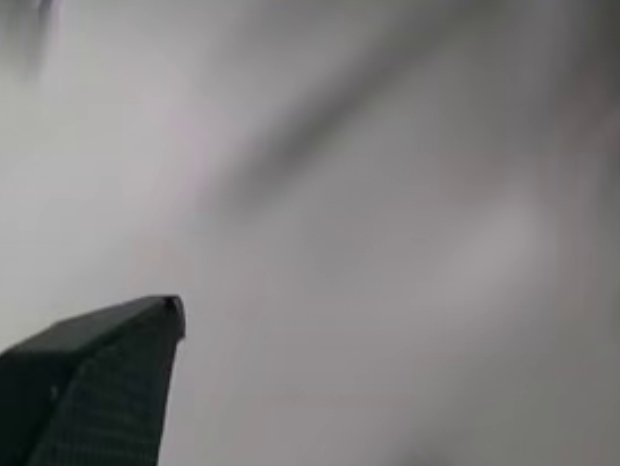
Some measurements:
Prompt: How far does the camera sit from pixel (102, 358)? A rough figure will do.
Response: Its depth is about 8 cm.

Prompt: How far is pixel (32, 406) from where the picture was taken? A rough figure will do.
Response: About 7 cm.

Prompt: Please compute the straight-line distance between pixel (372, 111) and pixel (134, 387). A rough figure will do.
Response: Estimated: 13 cm.

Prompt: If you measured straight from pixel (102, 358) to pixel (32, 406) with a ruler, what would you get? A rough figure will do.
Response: My estimate is 1 cm.

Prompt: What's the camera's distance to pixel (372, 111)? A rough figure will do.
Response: I'd say 21 cm.

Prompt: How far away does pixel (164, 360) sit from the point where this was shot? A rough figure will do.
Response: Roughly 10 cm.

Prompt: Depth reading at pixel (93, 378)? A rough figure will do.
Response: It's about 8 cm away.

